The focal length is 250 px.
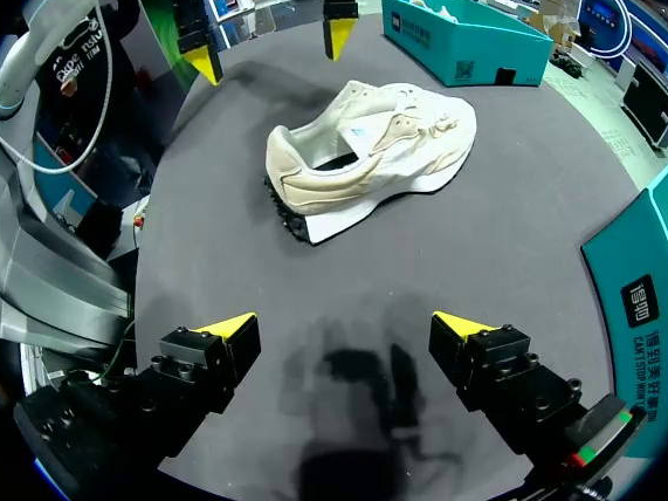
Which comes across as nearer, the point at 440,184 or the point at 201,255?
the point at 440,184

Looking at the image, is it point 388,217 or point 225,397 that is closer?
point 225,397

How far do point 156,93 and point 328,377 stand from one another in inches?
180.97

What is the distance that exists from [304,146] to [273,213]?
95 millimetres

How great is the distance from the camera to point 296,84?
0.427 m

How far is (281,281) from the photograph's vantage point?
26.4 centimetres

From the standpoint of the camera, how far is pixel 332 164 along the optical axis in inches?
11.32

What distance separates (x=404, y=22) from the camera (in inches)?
14.74

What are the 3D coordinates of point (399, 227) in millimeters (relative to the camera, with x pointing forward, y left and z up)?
(267, -72, 25)

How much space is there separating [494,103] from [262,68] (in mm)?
559

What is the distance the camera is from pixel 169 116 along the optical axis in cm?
210.5

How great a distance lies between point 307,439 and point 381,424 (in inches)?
2.94

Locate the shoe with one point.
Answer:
(369, 152)

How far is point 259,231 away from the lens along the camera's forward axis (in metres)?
0.294

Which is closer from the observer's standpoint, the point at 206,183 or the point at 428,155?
the point at 428,155

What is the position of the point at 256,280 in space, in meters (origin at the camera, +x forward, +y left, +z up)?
(0.269, 0.087, -0.034)

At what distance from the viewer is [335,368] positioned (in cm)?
22.0

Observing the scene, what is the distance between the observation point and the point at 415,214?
0.270 meters
